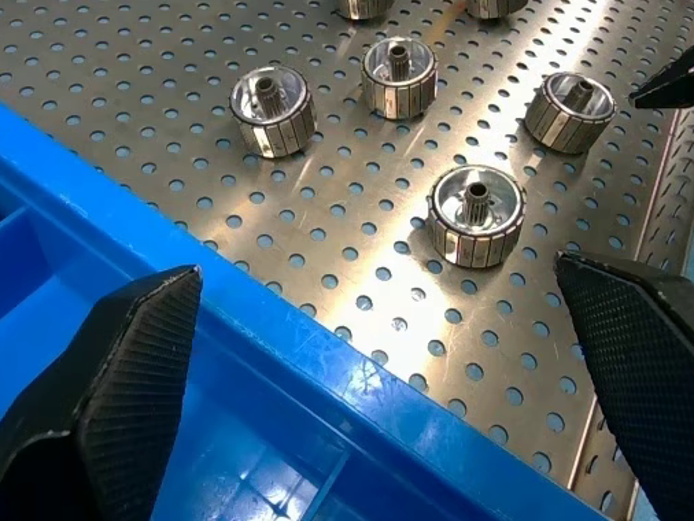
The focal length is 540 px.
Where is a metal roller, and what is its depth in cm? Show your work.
Location: (572, 108)
Opposite edges: (546, 146), (590, 80)
Span in the image = sqrt((590 - 546)^2 + (146 - 80)^2) = 79 px
Real span ≈ 3.5 cm
Depth = focal length * real span / span in the image = 540 * 3.5 / 79 = 23.9 cm
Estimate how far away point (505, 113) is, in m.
0.265
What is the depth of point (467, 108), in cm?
26.4
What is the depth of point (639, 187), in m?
0.245
